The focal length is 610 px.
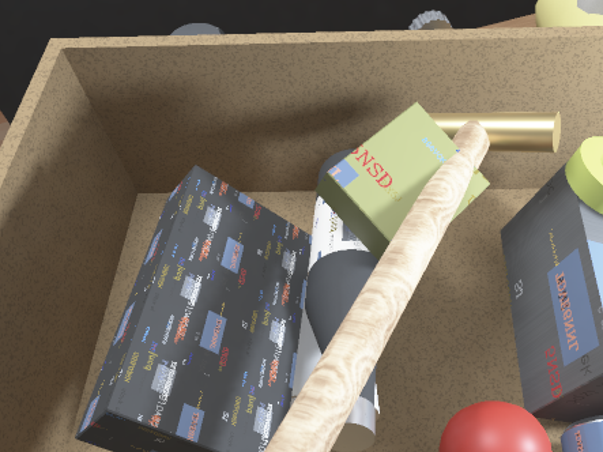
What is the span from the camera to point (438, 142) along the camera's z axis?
1.286 feet

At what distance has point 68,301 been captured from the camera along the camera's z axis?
473mm

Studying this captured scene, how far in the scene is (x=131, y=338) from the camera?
11.82 inches

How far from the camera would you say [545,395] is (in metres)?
0.39

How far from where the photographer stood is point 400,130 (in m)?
0.39

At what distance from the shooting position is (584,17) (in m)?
0.49

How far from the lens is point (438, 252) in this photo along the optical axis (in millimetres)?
529

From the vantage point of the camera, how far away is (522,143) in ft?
1.32

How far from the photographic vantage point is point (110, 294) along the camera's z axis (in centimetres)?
54.2
